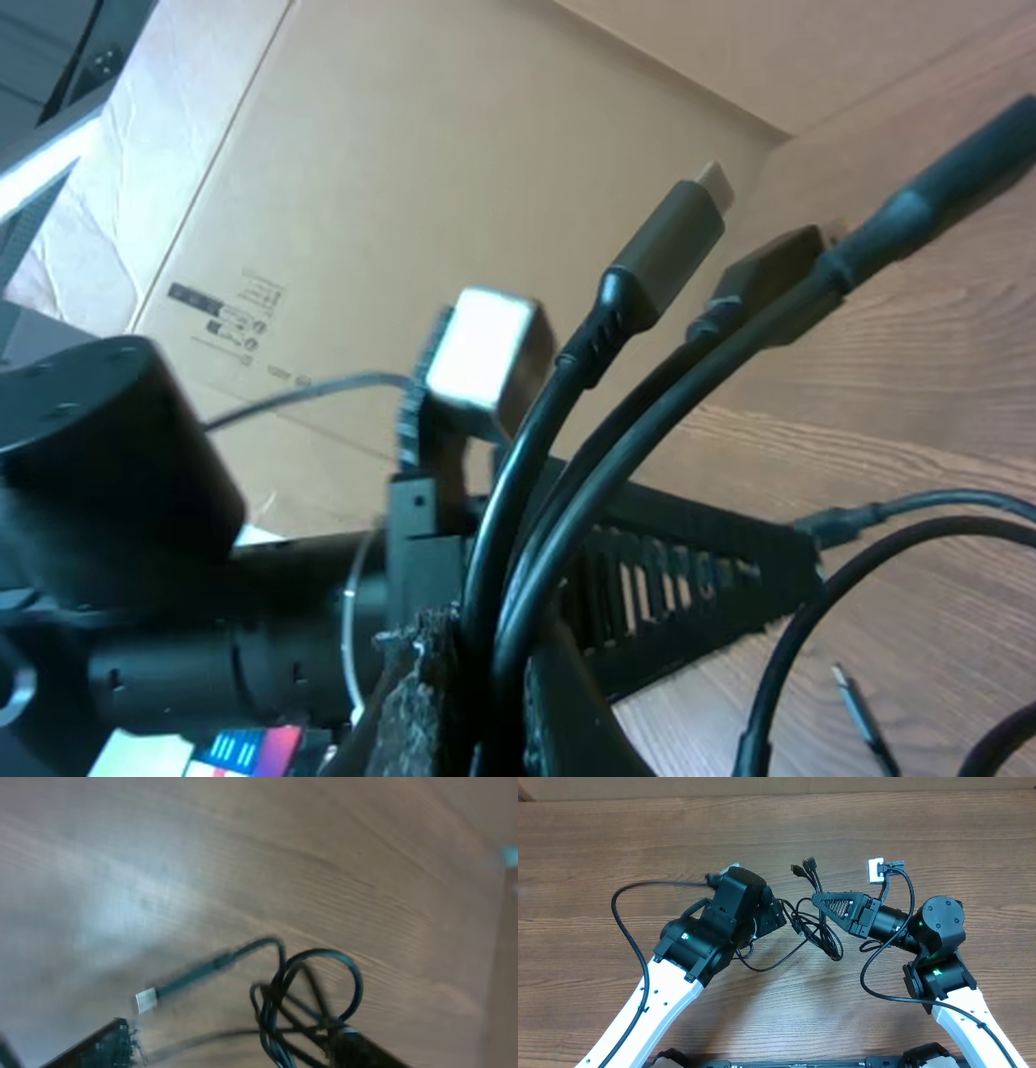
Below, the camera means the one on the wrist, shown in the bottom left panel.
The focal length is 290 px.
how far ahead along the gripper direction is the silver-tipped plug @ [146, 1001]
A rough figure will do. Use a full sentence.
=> The fingertips would draw level with the silver-tipped plug @ [146, 1001] after a forward move of 0.17 metres.
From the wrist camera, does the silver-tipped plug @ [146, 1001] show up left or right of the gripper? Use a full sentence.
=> For alignment with the silver-tipped plug @ [146, 1001], the direction of travel is left.
